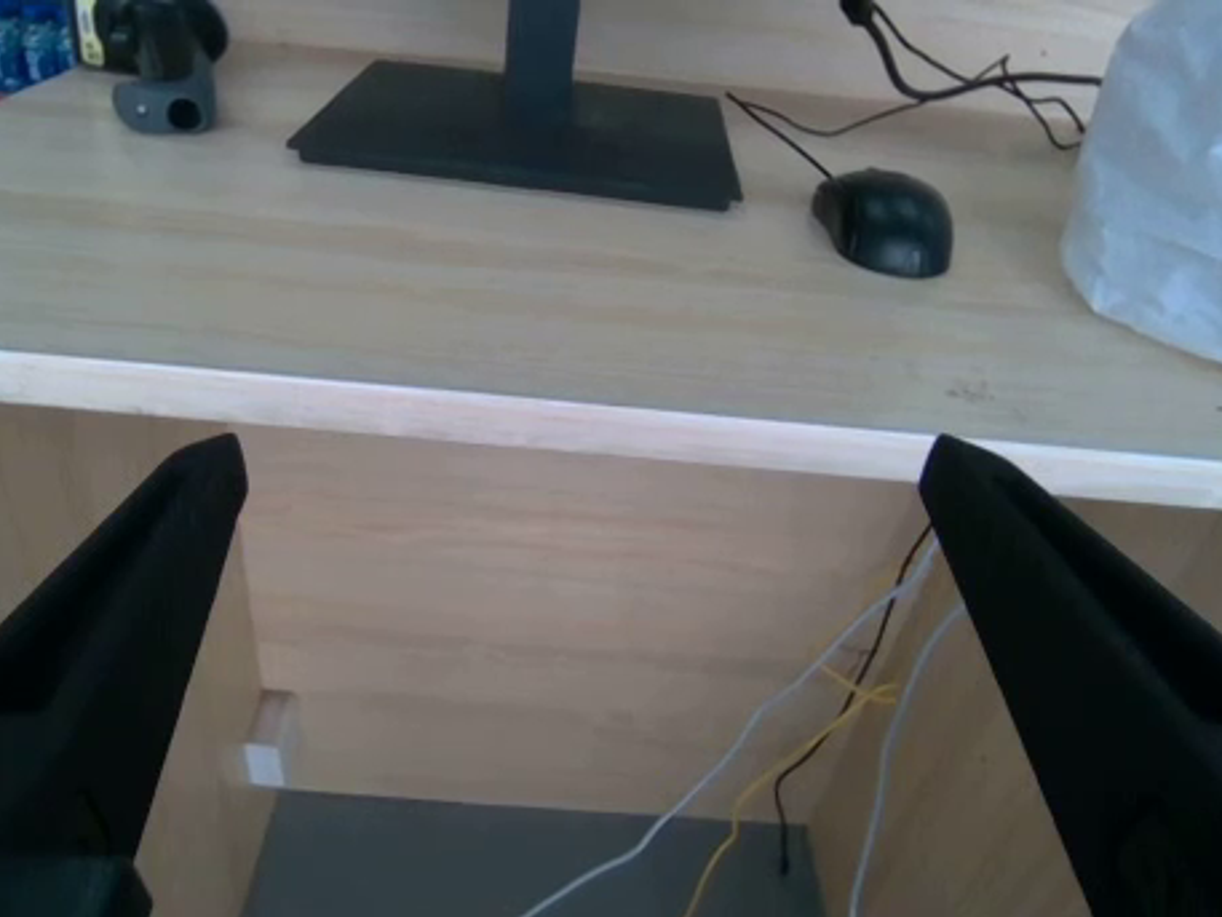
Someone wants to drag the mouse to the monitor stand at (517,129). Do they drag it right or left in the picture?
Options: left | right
left
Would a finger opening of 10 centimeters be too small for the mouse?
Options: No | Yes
No
